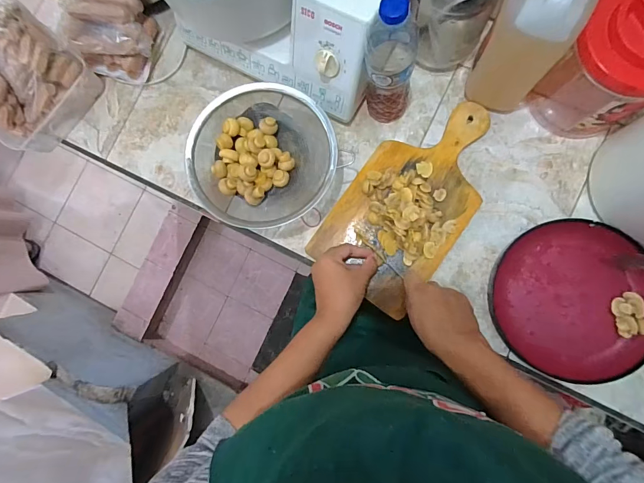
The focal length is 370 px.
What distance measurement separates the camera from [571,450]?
0.34 metres

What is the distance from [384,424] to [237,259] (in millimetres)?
1252

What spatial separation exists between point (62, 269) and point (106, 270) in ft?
0.60

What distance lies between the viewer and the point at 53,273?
1.52 meters

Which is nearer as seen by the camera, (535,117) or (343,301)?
(343,301)

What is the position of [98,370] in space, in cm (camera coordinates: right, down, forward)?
(-65.9, 37.6, 109.6)

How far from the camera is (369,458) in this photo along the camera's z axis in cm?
21.1

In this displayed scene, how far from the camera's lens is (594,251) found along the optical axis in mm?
543

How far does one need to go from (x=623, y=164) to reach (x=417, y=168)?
32.0 cm

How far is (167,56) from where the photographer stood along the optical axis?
26.33 inches

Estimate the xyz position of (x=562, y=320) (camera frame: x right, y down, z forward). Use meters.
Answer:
(0.356, 0.115, 0.555)

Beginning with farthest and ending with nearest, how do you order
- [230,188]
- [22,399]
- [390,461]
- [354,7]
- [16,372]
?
[16,372]
[22,399]
[230,188]
[354,7]
[390,461]

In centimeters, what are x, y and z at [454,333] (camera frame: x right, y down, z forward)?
(16.0, 11.0, 45.4)

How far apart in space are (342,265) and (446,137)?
27.2 cm

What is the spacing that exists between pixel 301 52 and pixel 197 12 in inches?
7.40

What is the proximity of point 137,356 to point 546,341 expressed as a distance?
1200 millimetres

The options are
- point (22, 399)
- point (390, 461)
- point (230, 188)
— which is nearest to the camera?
point (390, 461)

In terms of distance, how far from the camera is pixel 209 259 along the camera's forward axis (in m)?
1.43

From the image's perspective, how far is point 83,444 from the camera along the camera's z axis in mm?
843

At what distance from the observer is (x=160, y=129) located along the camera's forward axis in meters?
0.65

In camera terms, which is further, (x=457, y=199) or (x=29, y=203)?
(x=29, y=203)

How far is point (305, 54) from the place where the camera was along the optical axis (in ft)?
1.71

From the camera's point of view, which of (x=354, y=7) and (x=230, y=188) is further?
(x=230, y=188)
